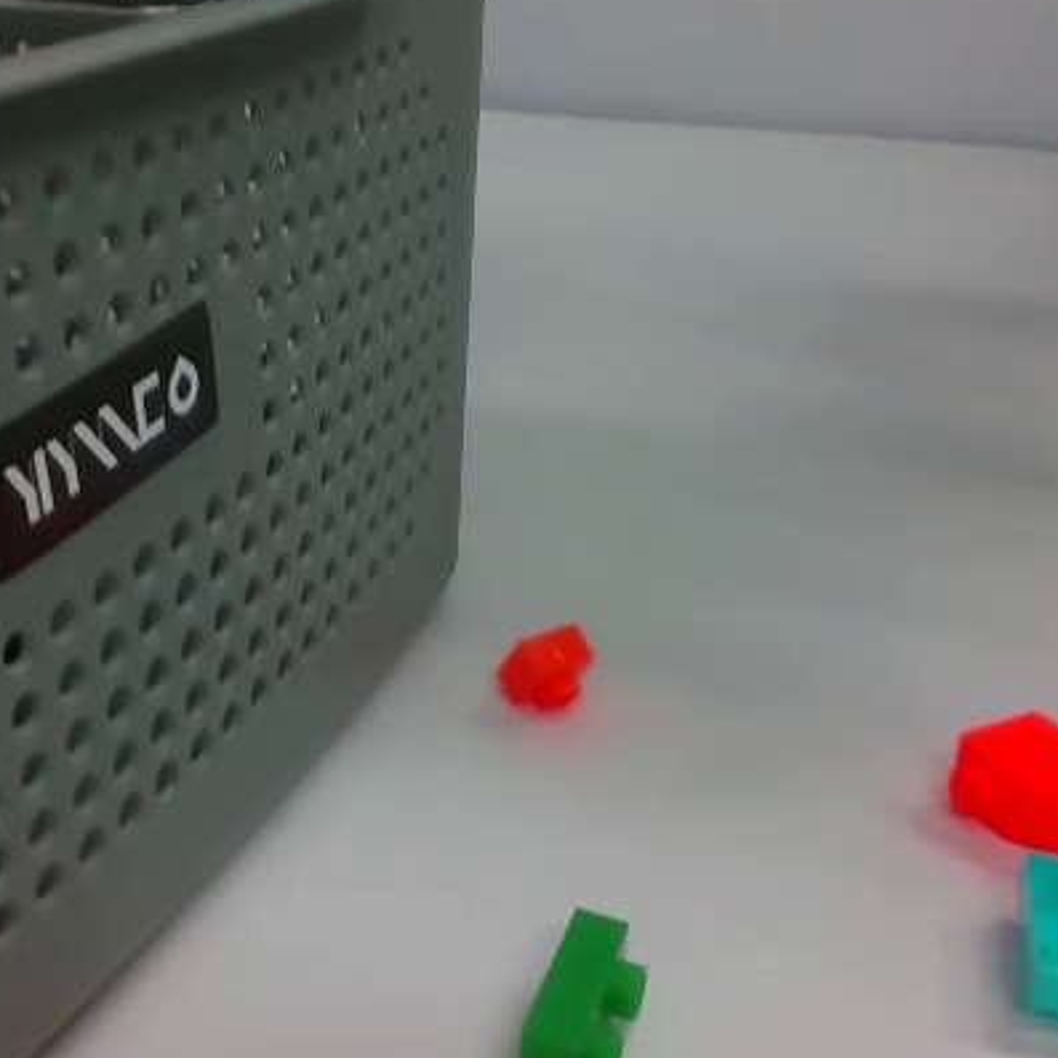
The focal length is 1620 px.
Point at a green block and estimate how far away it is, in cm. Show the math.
Pixel: (568, 1048)
Endpoints: (535, 1001), (620, 1031)
Size in the image = sqrt((620 - 535)**2 + (1031 - 1001)**2) = 90 px
Real size ~ 1.4 cm
Distance from the camera = focal length * real size / size in the image = 1620 * 1.4 / 90 = 25.2 cm
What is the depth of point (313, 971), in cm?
28.6
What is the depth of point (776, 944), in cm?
29.0
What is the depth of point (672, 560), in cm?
42.4
